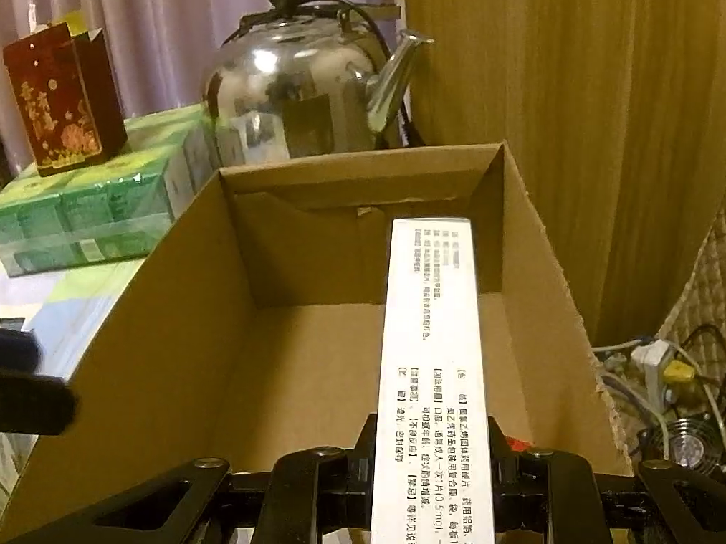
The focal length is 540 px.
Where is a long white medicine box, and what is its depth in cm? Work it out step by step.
Location: (432, 350)
Edge pixels: (378, 397), (486, 397)
Size in pixels = 486 - 378 = 108 px
True size ≈ 2.2 cm
Distance = focal length × true size / size in pixels = 540 × 2.2 / 108 = 11.0 cm
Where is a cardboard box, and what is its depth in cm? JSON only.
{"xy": [181, 306], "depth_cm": 30.0}
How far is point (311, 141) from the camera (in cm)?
52.6
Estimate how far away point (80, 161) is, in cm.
49.6
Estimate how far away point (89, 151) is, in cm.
49.1
